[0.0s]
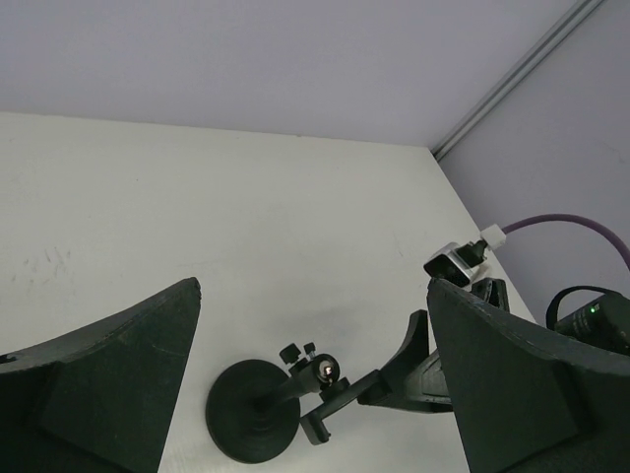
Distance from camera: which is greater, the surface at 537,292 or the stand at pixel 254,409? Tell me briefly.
Probably the surface at 537,292.
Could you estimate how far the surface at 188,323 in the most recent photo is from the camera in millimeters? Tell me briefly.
About 135mm.
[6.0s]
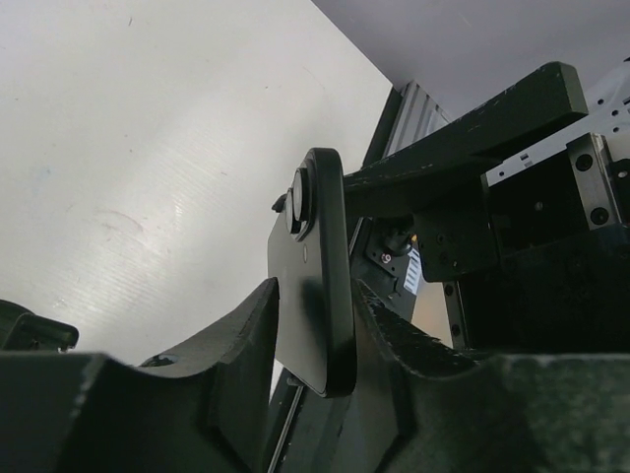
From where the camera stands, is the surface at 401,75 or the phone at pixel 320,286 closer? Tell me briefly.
That's the phone at pixel 320,286.
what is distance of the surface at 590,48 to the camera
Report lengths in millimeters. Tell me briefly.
Depth: 593mm.
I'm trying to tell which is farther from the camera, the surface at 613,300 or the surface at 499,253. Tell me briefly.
Probably the surface at 499,253.
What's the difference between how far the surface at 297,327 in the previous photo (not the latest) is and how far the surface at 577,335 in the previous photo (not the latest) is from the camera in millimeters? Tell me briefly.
It's 220mm farther away.
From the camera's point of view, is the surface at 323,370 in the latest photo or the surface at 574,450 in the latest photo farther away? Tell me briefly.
The more distant is the surface at 323,370 in the latest photo.
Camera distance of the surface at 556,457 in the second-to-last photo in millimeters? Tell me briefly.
Looks like 72mm.
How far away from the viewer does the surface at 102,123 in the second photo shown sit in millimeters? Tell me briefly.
Roughly 384mm from the viewpoint.
